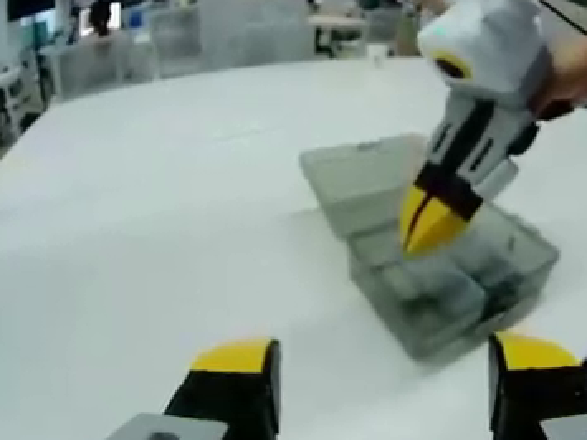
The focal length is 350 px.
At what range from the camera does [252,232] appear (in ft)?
1.27

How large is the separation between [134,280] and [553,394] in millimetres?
350

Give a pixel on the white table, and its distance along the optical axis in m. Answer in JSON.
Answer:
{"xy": [166, 234], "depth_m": 0.392}

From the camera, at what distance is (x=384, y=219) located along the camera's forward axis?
12.74 inches

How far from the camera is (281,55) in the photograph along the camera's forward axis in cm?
132.1

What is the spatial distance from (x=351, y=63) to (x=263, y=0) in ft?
1.51

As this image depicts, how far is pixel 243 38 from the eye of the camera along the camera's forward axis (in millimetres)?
1244

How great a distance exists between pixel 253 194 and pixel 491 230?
28.8 centimetres

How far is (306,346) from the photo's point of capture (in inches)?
10.37

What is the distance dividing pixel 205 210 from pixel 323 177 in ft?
0.52

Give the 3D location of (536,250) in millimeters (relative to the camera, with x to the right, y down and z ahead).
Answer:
(211, 32, 256)

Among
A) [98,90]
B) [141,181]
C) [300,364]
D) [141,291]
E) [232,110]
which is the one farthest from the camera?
[98,90]

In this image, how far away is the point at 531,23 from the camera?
6.19 inches

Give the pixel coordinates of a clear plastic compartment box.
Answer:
(450, 283)

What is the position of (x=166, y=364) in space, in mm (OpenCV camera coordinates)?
(-107, 114, 253)

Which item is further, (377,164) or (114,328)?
(377,164)

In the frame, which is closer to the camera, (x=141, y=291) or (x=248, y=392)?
(x=248, y=392)

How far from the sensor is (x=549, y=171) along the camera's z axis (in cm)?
46.4

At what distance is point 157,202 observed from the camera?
44.7 cm
